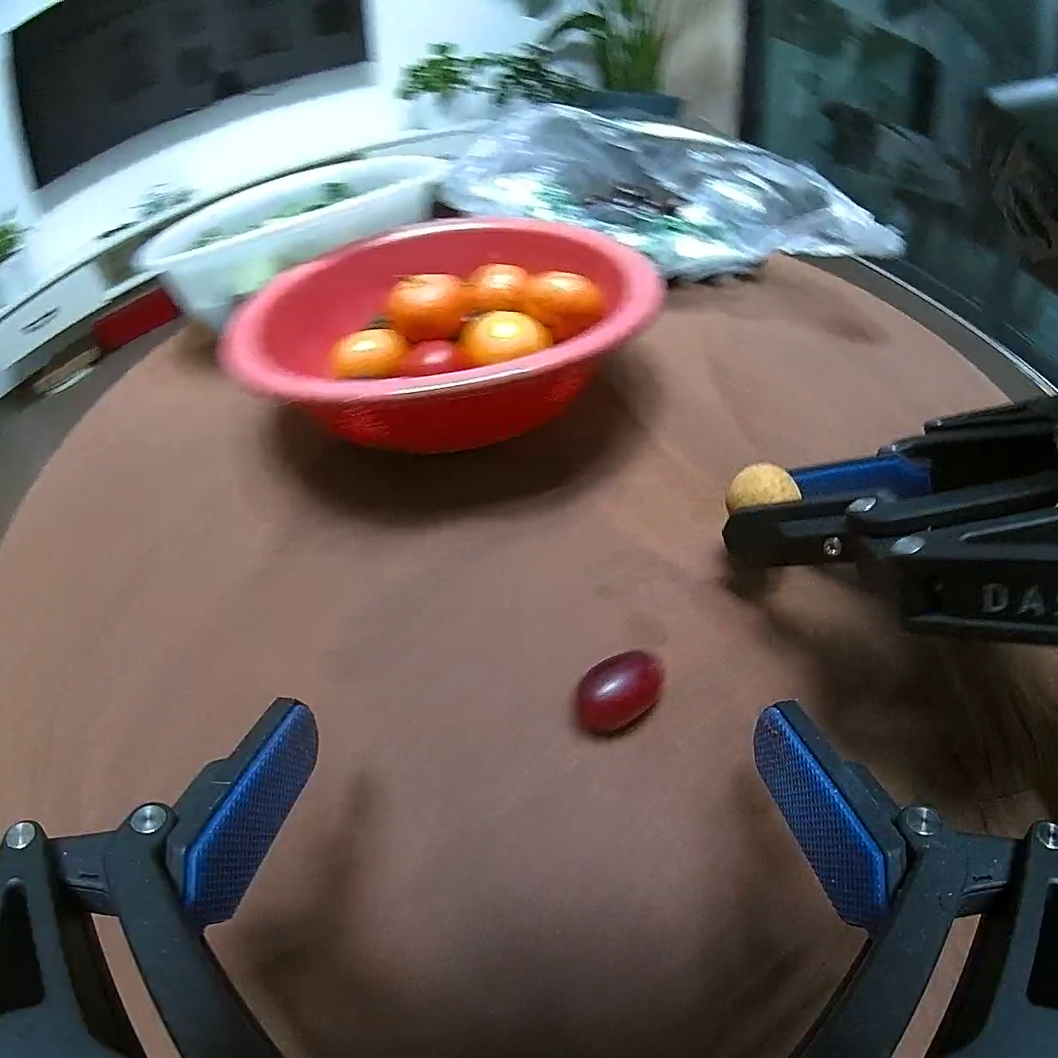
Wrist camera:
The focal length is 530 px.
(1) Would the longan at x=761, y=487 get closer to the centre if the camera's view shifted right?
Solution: Yes.
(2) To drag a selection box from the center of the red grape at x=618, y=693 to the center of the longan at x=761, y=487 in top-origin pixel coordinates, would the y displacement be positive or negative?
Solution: Negative.
